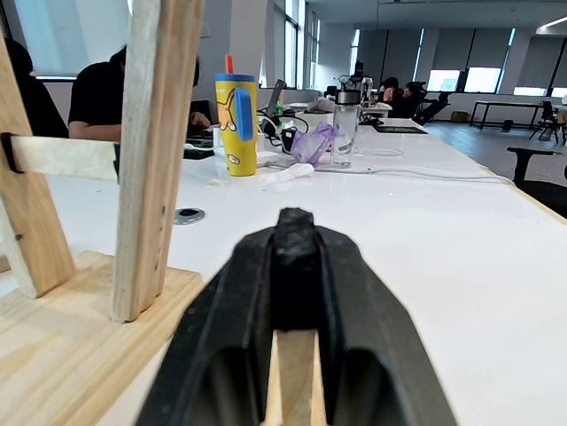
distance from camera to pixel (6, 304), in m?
0.198 metres
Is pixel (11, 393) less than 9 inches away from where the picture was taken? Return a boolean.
True
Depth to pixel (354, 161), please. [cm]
67.4 centimetres
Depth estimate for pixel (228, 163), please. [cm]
58.0 centimetres
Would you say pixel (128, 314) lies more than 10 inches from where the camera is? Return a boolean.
False
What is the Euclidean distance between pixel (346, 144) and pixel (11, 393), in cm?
68.2 centimetres
